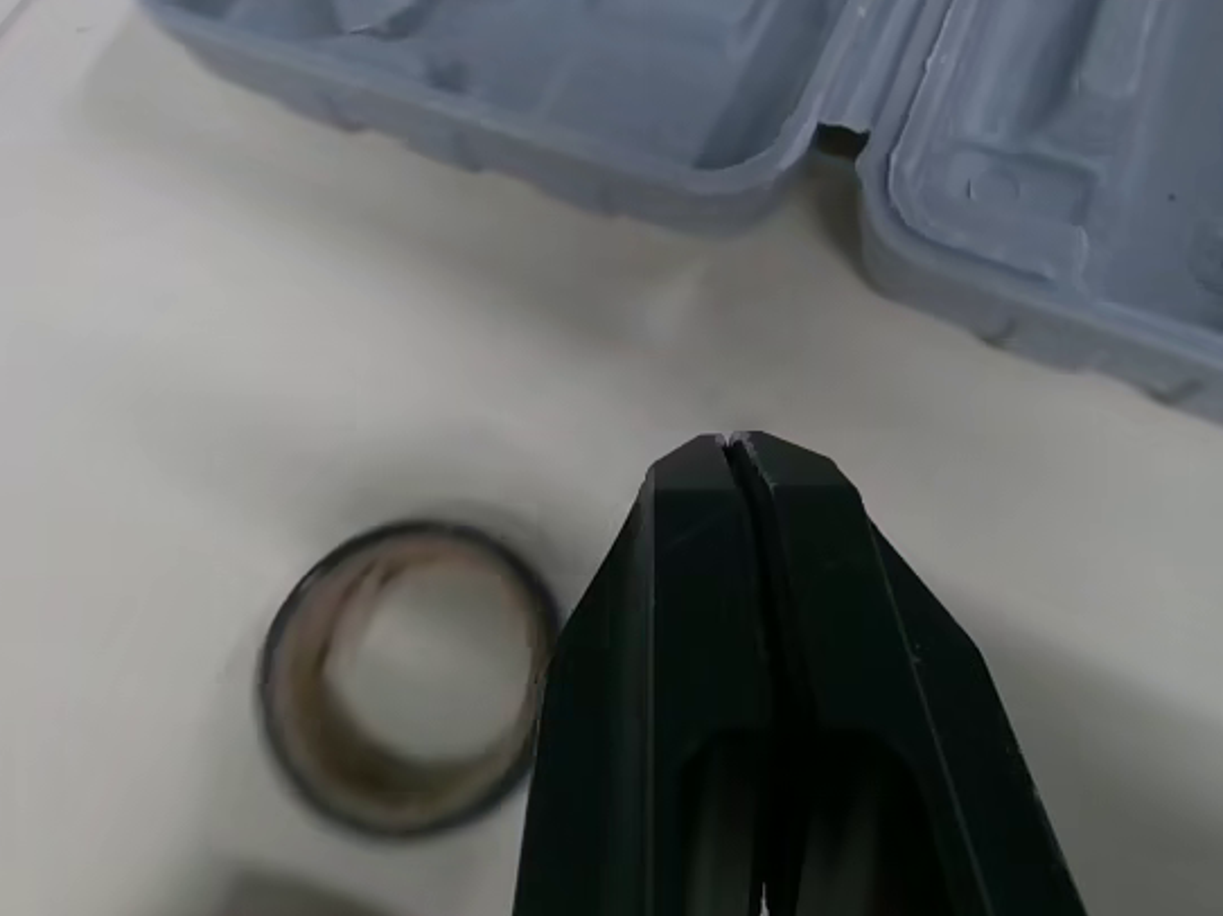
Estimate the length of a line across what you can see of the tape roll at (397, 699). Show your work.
Real size ≈ 4.4 cm
Edges: (370, 835), (434, 521)
Size in pixels = √((434 − 370)² + (835 − 521)²) = 320 px
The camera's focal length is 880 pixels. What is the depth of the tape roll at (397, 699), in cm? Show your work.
Depth = focal length × real size / size in pixels = 880 × 4.4 / 320 = 12.1 cm
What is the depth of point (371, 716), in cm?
12.6
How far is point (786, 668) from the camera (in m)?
0.06
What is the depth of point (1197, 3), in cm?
14.7
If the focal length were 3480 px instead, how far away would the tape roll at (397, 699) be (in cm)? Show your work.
Depth = focal length × real size / size in pixels = 3480 × 4.4 / 320 = 47.9 cm
